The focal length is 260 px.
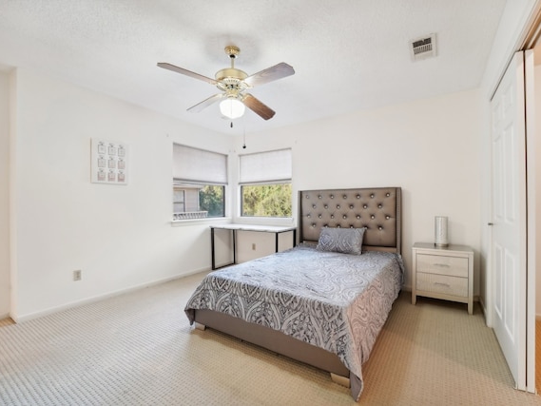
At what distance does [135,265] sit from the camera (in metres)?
3.37

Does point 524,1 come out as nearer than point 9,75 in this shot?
Yes

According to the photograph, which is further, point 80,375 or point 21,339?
point 21,339

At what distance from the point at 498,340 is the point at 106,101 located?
14.6ft

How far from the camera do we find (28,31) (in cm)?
195

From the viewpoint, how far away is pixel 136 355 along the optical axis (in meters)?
1.96

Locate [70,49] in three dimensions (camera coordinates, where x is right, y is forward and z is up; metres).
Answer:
(-1.63, 2.17, 1.25)

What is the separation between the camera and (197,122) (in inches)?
158

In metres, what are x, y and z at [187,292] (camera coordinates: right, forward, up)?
(-1.03, 3.28, -1.12)

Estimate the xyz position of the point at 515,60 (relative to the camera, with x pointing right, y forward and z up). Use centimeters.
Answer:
(147, 151, 85)

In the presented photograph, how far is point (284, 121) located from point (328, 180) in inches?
44.4

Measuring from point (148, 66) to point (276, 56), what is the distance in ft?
3.84

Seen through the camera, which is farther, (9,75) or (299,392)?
(9,75)

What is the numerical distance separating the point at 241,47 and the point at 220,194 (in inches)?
114

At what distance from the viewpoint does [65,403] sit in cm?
151

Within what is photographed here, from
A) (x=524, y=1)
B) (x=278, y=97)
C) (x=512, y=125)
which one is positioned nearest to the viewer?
(x=524, y=1)

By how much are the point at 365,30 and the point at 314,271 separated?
76.6 inches

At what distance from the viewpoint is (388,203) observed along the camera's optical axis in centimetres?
313

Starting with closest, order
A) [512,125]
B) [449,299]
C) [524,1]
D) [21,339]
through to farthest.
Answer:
[524,1] < [512,125] < [21,339] < [449,299]

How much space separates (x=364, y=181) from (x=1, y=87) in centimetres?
400

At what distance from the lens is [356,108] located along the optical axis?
3.43 metres

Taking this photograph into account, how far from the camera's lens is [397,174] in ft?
10.6

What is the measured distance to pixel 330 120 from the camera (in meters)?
3.73
